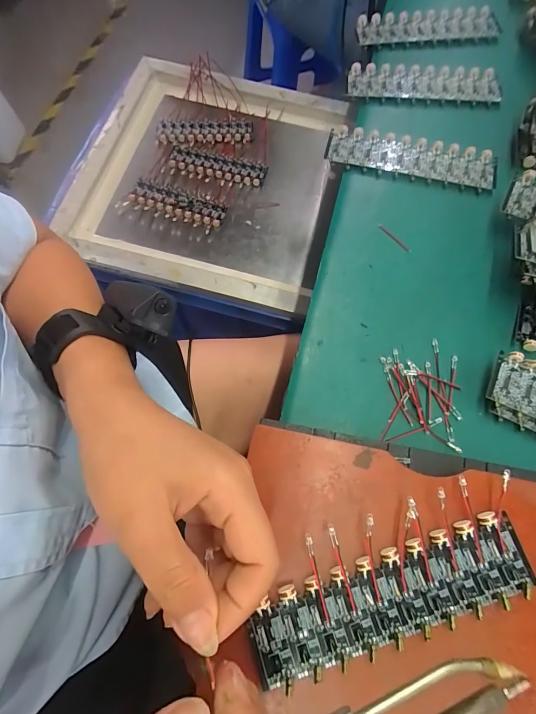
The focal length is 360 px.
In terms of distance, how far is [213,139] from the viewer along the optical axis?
60.2 centimetres

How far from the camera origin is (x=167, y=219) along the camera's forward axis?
55.8cm

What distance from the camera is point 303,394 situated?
28.3cm

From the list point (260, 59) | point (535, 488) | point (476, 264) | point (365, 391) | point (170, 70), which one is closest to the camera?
point (535, 488)

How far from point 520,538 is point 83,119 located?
1.524 metres

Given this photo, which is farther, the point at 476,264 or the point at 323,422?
the point at 476,264

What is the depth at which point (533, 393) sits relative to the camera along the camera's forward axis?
0.863 feet

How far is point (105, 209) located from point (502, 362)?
57.5cm

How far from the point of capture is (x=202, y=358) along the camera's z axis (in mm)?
475

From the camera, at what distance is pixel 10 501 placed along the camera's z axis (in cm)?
18.9

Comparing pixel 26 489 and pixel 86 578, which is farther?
pixel 86 578

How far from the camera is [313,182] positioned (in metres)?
0.578

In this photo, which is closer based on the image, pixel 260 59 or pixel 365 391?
pixel 365 391

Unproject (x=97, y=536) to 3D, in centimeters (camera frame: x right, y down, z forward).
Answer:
(-13.8, 14.6, 29.2)

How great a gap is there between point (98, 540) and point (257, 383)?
23.1 centimetres

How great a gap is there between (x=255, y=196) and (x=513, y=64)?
35.5 cm

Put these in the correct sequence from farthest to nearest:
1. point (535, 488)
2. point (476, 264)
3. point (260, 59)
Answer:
point (260, 59) → point (476, 264) → point (535, 488)

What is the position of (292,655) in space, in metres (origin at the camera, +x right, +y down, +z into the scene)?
(0.014, 0.163, 0.197)

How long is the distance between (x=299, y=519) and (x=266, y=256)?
0.417m

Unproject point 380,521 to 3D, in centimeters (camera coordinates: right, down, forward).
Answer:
(7.0, 10.2, 22.1)

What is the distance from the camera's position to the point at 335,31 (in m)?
0.785

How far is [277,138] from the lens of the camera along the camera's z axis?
2.028 feet

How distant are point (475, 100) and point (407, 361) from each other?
30.2 cm
